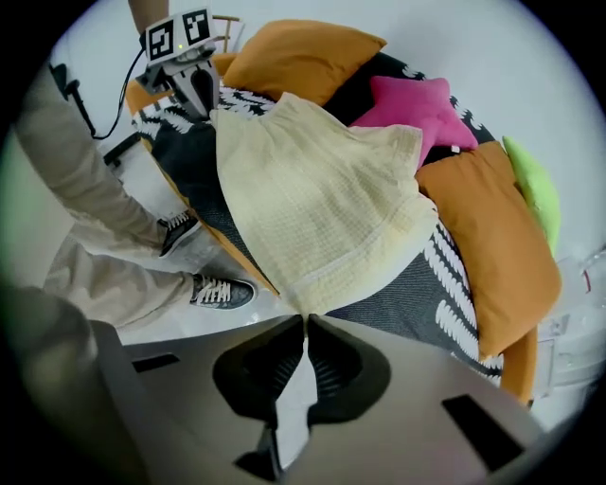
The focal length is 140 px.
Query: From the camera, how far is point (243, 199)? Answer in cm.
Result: About 16.4 cm.
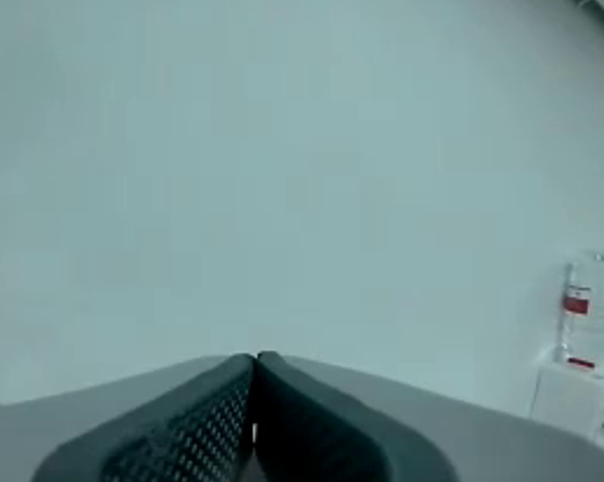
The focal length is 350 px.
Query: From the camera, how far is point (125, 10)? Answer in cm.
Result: About 70.0 cm.
